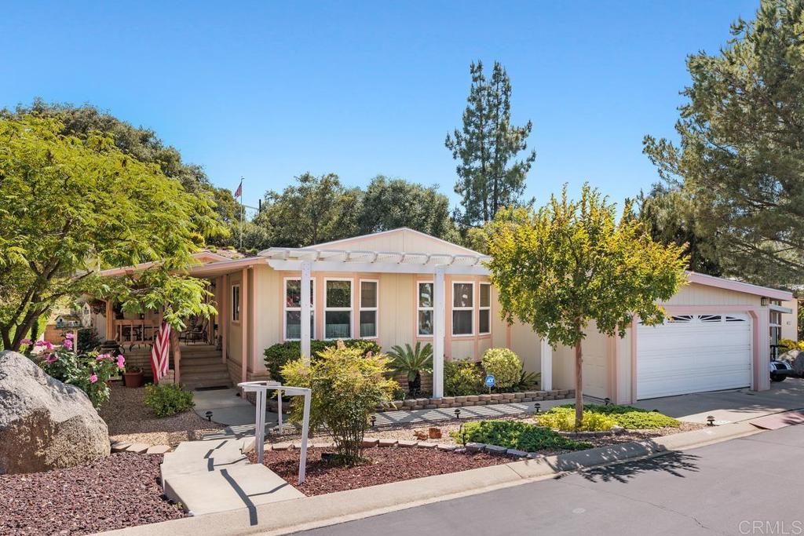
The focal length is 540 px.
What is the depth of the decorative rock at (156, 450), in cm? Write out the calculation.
Edge pixels: (147, 449), (170, 449)
Actual size: about 35.9 cm
Apparent size = 170 - 147 = 23 px
Distance = focal length * actual size / apparent size = 540 * 35.9 / 23 = 842.9 cm
